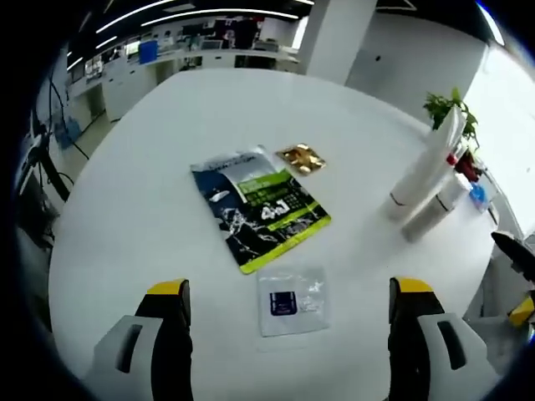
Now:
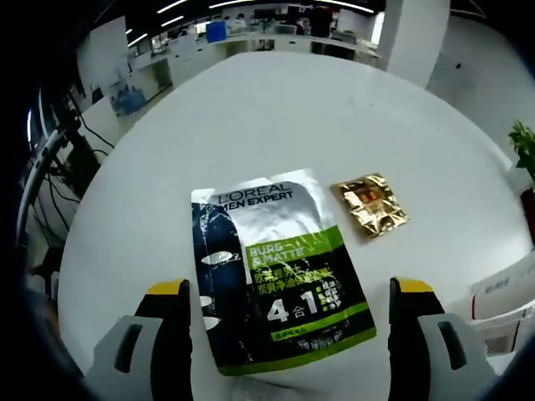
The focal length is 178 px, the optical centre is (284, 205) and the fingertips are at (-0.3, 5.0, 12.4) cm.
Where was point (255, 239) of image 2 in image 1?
[240, 180]
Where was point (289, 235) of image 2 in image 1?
[259, 176]
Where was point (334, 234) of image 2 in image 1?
[285, 173]
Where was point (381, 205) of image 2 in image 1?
[308, 158]
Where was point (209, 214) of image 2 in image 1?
[206, 175]
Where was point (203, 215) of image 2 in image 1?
[203, 176]
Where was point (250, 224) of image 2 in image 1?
[234, 174]
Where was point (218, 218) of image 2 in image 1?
[214, 175]
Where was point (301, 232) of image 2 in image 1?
[266, 174]
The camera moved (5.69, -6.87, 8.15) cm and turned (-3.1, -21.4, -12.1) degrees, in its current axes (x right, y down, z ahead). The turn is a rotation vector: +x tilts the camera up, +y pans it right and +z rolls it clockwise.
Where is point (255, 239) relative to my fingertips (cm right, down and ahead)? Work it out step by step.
Match in image 1: (240, 180)
Lens distortion: small
Corrected for the turn = (240, 180) rotated by (3.1, 21.4, 12.1) degrees = (314, 169)
Shift in y = 169 − 239 = -70 px
Pixels from centre = 169 − 205 = -36 px
Depth = (focal length × move down − pixels from centre × move ahead) ÷ shift = (178 × (-6.87) − (-36) × 8.15) ÷ (-70) = (-1222.86 − (-293.4)) ÷ (-70) = -929.46 ÷ (-70) = 13.3 cm
Right of the camera = (x − centre x) × depth ÷ focal length = (255 − 284) × 13.3 ÷ 178 = -2.2 cm
Down from the camera = (y − centre y) × depth ÷ focal length = (239 − 205) × 13.3 ÷ 178 = 2.5 cm
Offset = (right, down, depth) − fingertips = (-2.2, 2.5, 13.3) − (-0.3, 5.0, 12.4) = (-1.9, -2.5, 0.9) cm
Between the fingers? no
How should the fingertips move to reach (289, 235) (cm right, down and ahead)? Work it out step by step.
Match in image 1: (259, 176)
Lens distortion: small
Corrected for the turn = (259, 176) rotated by (3.1, 21.4, 12.1) degrees = (334, 168)
Shift in y = 168 − 235 = -67 px
Pixels from centre = 168 − 205 = -37 px
Depth = (focal length × move down − pixels from centre × move ahead) ÷ shift = (178 × (-6.87) − (-37) × 8.15) ÷ (-67) = (-1222.86 − (-301.55)) ÷ (-67) = -921.31 ÷ (-67) = 13.8 cm
Right of the camera = (x − centre x) × depth ÷ focal length = (289 − 284) × 13.8 ÷ 178 = 0.4 cm
Down from the camera = (y − centre y) × depth ÷ focal length = (235 − 205) × 13.8 ÷ 178 = 2.3 cm
Offset = (right, down, depth) − fingertips = (0.4, 2.3, 13.8) − (-0.3, 5.0, 12.4) = (0.7, -2.7, 1.4) cm
Between the fingers? no
